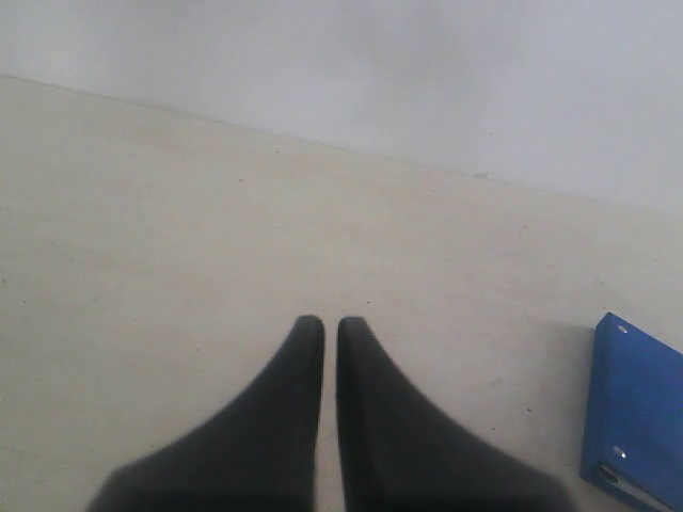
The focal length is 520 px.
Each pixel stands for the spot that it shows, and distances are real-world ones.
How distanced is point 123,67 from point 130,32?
0.043 meters

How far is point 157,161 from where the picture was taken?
21.47 inches

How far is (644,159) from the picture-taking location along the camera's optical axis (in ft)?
2.422

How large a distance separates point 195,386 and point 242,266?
0.430 feet

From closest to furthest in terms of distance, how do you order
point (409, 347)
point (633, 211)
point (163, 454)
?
point (163, 454), point (409, 347), point (633, 211)

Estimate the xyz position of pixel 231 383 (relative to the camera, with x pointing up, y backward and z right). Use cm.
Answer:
(-9.8, -34.1, -7.0)

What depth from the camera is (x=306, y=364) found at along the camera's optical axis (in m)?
0.091

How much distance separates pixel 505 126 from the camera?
69.4 centimetres

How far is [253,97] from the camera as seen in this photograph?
0.639 metres

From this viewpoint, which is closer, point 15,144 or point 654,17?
point 15,144

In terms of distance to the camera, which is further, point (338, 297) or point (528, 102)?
point (528, 102)

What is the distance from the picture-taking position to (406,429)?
0.232ft

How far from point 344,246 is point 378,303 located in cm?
7.9

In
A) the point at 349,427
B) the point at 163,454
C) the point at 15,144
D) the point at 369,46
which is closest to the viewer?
the point at 163,454

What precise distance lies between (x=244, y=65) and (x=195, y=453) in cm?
60.0

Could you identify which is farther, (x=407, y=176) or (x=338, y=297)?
(x=407, y=176)

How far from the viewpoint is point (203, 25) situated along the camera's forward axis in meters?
0.579

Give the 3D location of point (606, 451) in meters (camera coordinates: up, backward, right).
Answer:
(-0.147, -0.355, 0.179)

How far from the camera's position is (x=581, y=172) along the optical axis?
2.444 ft

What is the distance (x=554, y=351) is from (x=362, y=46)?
1.272ft

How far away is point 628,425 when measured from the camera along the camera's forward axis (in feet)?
1.248

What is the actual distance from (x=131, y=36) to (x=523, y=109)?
0.479m

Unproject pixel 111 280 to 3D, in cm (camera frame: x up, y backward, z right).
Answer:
(-3.5, -38.8, -16.7)
